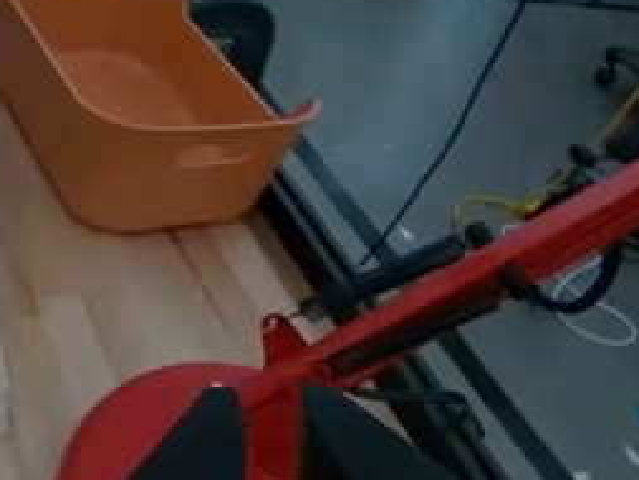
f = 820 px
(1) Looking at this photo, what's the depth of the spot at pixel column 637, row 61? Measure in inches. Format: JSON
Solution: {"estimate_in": 136.7}
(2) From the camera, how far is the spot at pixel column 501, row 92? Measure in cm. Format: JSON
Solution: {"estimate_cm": 304.6}
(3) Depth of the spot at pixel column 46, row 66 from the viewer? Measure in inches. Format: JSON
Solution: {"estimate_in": 15.8}
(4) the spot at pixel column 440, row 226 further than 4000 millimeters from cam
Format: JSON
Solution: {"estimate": false}
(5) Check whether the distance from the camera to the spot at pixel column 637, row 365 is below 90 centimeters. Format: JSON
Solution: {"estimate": false}
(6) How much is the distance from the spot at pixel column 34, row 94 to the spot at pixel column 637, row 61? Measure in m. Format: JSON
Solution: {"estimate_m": 3.379}
